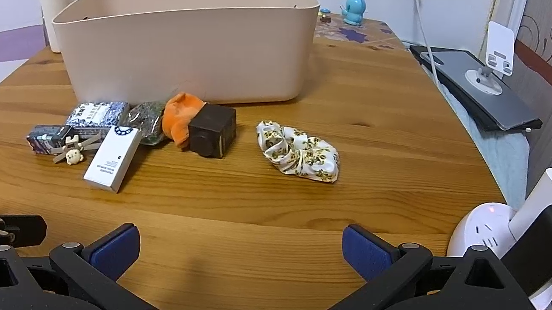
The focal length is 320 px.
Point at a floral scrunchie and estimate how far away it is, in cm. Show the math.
Pixel: (298, 150)
Edge pixels: (257, 141), (338, 166)
Apparent size = √((338 - 257)² + (166 - 141)²) = 85 px
Physical size ≈ 7.6 cm
Depth = focal length · physical size / apparent size = 320 · 7.6 / 85 = 28.6 cm
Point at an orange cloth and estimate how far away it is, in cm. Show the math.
Pixel: (182, 116)
Edge pixels: (163, 111), (190, 123)
Apparent size = √((190 - 163)² + (123 - 111)²) = 30 px
Physical size ≈ 2.9 cm
Depth = focal length · physical size / apparent size = 320 · 2.9 / 30 = 30.9 cm
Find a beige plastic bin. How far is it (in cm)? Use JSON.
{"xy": [184, 55], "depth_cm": 30.4}
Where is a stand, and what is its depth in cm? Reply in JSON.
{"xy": [484, 82], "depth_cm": 53.9}
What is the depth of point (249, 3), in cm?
45.2
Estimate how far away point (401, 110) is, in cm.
37.5
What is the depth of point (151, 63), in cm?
30.6
